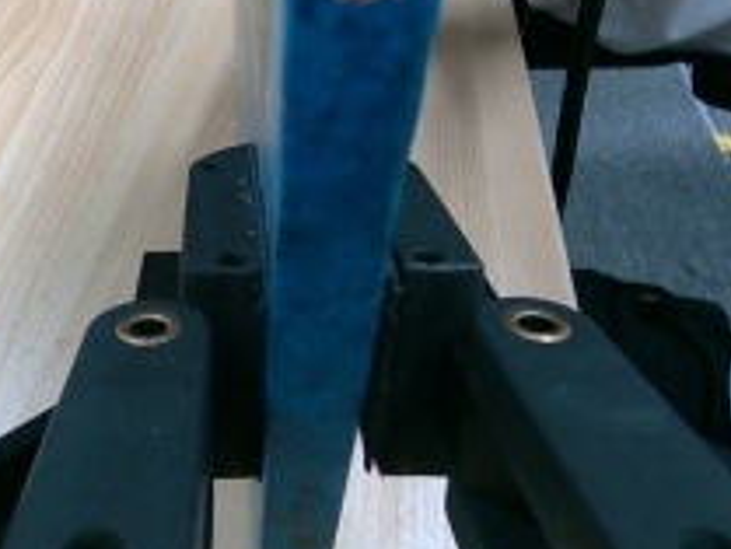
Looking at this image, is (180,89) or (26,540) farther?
(180,89)

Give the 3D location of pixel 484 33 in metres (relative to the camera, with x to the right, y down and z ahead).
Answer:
(0.058, -0.122, 0.390)

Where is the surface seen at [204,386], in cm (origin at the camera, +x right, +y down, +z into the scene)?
(-1.5, 1.0, 6.7)

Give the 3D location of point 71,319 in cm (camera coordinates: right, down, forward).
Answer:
(-9.3, 1.5, 23.0)

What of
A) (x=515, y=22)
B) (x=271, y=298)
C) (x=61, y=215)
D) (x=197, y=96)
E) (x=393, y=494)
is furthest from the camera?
(x=515, y=22)

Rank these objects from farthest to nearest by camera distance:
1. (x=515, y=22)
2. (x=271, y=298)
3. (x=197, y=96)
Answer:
1. (x=515, y=22)
2. (x=197, y=96)
3. (x=271, y=298)

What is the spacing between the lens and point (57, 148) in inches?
11.37

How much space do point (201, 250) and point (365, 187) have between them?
0.097 ft

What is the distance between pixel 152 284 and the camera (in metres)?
0.099

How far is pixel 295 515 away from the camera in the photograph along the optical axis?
0.306 feet

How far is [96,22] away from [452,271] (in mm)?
337

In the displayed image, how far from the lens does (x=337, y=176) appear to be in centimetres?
6.2

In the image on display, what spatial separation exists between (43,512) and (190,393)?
0.017 m

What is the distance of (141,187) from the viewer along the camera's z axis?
0.914 ft

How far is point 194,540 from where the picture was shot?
52mm

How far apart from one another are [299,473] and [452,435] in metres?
0.018

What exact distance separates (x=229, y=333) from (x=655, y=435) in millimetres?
42

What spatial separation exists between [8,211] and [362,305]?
0.229 meters

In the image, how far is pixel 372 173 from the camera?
62 mm

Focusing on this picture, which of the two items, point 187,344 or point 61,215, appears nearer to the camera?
point 187,344

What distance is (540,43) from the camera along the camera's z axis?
1.413ft

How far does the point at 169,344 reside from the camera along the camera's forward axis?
0.072m
